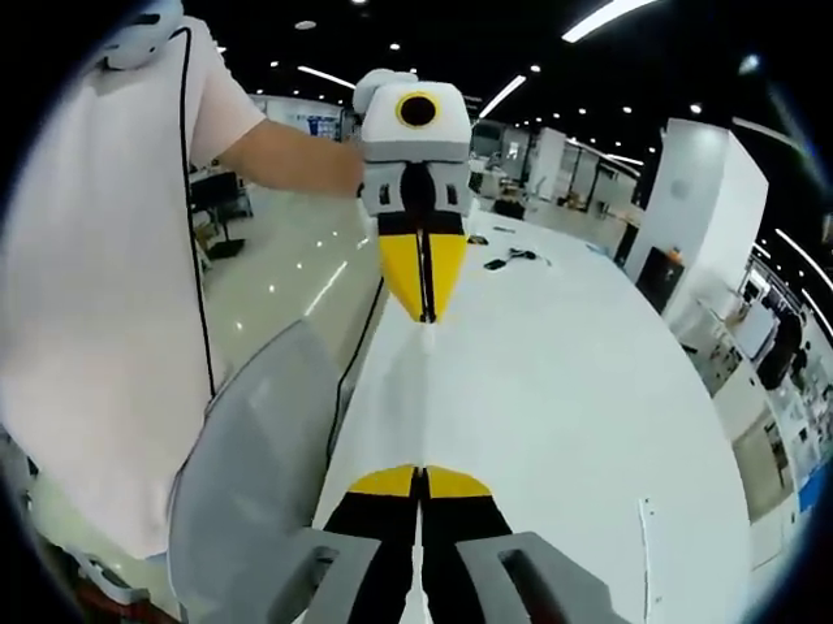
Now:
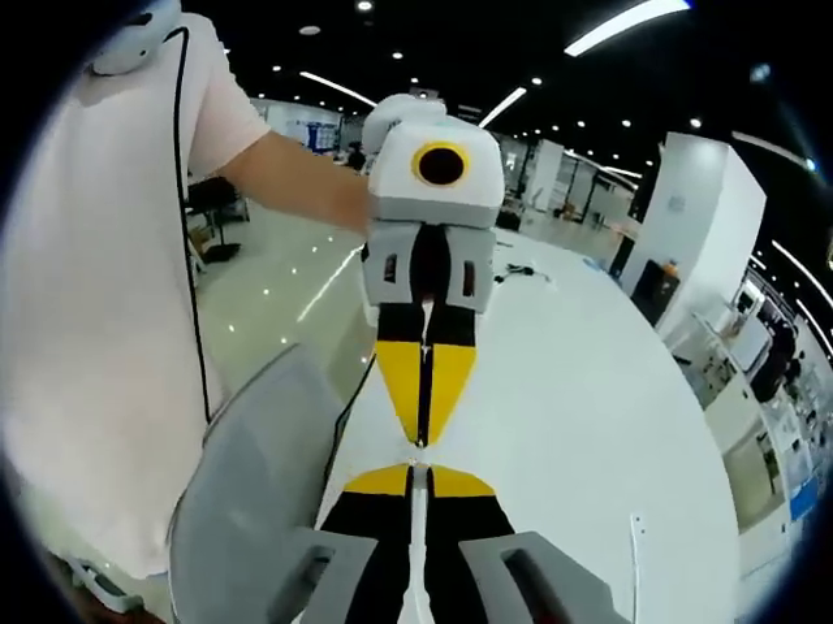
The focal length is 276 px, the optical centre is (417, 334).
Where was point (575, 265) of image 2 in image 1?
[578, 250]
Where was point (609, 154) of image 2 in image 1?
[612, 141]
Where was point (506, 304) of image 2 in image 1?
[506, 288]
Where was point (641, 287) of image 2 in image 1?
[645, 275]
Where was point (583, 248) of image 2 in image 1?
[588, 237]
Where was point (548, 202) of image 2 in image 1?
[552, 190]
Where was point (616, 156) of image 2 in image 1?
[618, 144]
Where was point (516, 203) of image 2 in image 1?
[519, 192]
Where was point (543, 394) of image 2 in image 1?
[545, 373]
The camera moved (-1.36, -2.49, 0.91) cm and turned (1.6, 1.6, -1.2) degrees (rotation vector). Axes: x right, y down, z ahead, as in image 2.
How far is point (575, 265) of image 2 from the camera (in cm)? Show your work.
Same point in image 1: (578, 250)
Lens distortion: too large to triangulate
Depth ≈ 136.0 cm
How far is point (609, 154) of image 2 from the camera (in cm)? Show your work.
Same point in image 1: (612, 141)
Lens distortion: too large to triangulate
Depth ≈ 387.2 cm
